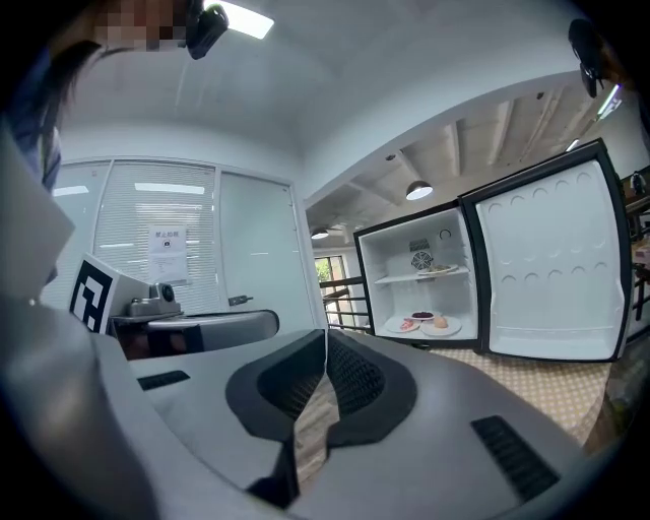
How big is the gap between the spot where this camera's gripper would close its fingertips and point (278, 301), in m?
1.553

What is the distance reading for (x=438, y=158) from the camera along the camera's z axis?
313.0 centimetres

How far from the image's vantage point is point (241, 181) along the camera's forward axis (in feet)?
4.910

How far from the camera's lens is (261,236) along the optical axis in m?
1.558

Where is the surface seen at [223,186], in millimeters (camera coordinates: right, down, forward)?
(-1067, -734, 1350)

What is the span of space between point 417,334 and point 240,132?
267.3cm

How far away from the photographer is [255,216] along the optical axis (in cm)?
155.2

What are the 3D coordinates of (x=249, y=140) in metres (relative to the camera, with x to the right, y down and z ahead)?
(-1.023, -1.542, 1.633)

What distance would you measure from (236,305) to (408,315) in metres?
1.329

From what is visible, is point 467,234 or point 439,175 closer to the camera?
point 467,234

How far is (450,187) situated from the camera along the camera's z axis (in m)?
3.811

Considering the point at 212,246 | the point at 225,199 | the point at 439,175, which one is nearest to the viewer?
the point at 212,246

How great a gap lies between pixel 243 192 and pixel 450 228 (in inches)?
71.57

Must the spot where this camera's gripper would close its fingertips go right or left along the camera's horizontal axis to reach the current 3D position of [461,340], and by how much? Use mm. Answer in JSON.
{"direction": "right", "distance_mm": 448}

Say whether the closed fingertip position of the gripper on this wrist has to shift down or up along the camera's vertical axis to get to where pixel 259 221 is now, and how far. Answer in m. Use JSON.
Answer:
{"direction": "up", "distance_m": 0.433}

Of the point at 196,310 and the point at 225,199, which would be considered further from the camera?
the point at 225,199

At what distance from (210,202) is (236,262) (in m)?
0.640

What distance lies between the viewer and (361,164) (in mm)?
1495

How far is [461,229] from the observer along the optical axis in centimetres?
38.1

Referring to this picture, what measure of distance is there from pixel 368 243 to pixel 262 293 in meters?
1.192

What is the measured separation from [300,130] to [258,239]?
2097 mm

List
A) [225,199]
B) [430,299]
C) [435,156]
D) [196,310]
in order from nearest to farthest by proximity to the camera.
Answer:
[430,299] → [196,310] → [225,199] → [435,156]

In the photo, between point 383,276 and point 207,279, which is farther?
point 207,279

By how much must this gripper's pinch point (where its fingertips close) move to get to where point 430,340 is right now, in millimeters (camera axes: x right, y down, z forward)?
(373, 244, 339)

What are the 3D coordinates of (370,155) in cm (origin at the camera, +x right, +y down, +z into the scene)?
(44.6, -103.4, 138.3)

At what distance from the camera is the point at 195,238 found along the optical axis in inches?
42.92

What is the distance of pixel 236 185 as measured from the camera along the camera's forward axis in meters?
1.447
